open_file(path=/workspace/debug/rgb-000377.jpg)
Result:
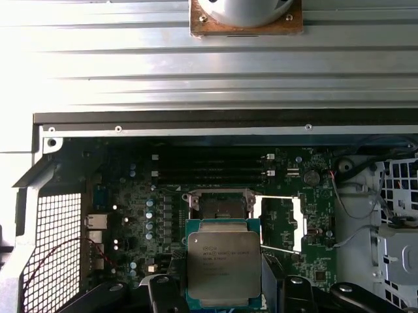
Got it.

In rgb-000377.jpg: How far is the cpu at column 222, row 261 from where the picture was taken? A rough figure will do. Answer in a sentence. I'd estimate 15 cm.
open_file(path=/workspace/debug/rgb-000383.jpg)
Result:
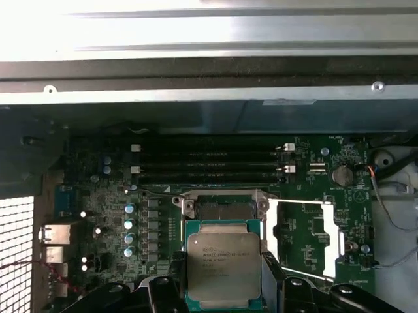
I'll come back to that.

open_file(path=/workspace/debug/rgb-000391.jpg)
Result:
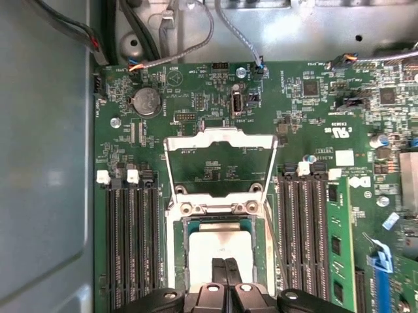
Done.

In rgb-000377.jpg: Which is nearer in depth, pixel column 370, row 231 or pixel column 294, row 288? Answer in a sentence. Pixel column 294, row 288 is closer.
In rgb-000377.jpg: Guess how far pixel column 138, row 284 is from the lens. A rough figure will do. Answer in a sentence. The camera is 33 cm from pixel column 138, row 284.
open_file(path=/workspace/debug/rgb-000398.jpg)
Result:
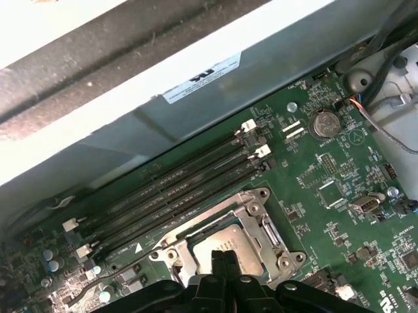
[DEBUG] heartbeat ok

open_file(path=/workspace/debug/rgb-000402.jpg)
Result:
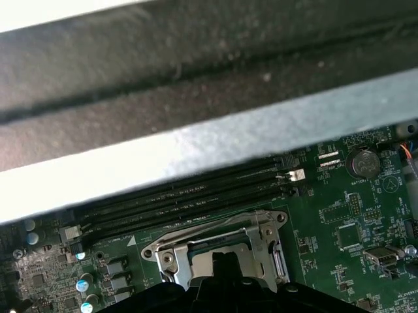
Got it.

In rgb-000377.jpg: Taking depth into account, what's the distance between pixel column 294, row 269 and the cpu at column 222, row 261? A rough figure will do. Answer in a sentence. It comes to 22 cm.
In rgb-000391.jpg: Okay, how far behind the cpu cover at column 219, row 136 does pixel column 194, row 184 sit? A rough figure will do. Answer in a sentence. The gap is 6 cm.
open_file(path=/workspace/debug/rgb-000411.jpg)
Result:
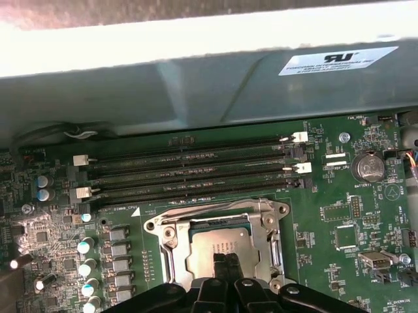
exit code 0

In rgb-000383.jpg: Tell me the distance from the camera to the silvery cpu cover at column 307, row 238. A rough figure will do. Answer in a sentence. It's roughly 25 cm from the lens.
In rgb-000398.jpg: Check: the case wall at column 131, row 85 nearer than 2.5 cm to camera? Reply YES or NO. NO
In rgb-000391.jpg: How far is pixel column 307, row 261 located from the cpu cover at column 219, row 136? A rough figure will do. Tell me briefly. Best guess: 12 cm.
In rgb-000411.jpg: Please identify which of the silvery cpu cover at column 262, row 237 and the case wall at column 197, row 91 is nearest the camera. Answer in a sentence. The case wall is the nearer one.
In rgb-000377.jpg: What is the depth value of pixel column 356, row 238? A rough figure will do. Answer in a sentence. Its depth is about 34 cm.
